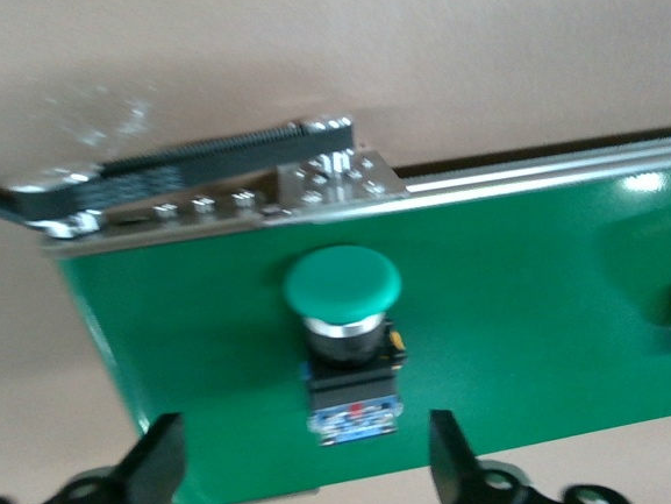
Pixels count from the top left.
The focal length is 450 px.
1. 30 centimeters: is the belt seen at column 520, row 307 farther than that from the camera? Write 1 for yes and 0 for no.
0
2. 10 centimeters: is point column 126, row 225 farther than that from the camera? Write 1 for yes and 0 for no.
1
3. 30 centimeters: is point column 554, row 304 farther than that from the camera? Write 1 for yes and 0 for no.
0
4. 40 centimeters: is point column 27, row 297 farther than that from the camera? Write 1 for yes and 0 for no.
0
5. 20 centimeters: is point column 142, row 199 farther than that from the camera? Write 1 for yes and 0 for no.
0
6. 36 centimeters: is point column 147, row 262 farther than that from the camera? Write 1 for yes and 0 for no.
0
